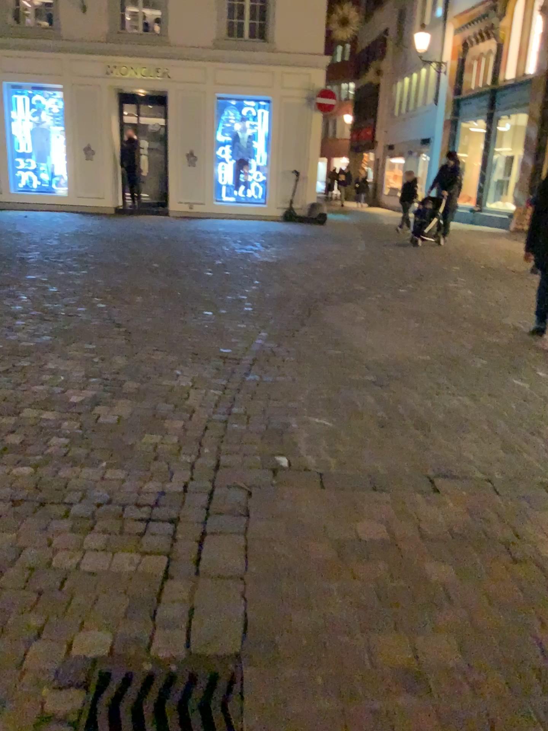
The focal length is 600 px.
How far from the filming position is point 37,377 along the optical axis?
3.60 meters

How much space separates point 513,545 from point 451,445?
2.69 feet

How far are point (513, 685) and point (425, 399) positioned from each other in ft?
6.76

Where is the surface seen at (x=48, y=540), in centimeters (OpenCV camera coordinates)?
(-78, 63, 210)

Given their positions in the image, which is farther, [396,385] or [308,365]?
[308,365]

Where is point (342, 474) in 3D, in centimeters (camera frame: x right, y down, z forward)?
(30, 51, 265)

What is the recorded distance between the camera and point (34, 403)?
3.24 meters

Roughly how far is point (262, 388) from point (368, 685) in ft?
7.26

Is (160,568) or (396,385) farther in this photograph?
(396,385)

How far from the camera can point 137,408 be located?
10.7 feet

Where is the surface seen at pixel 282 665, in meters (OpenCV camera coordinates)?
(0.03, 0.82, 1.62)

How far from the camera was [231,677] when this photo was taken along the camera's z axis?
5.20ft

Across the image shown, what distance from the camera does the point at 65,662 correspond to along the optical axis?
1.60m

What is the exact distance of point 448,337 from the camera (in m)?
4.80

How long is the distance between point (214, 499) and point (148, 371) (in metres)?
1.57

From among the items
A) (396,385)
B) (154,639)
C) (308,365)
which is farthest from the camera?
(308,365)

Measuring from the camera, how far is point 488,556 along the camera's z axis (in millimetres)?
2092

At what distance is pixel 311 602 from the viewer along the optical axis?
6.07 ft

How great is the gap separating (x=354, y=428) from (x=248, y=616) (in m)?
1.47

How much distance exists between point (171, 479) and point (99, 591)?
2.39 ft

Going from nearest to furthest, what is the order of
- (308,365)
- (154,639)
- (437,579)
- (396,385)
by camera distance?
(154,639) < (437,579) < (396,385) < (308,365)

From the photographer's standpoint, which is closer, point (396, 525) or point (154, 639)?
point (154, 639)

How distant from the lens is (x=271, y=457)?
2.79 meters
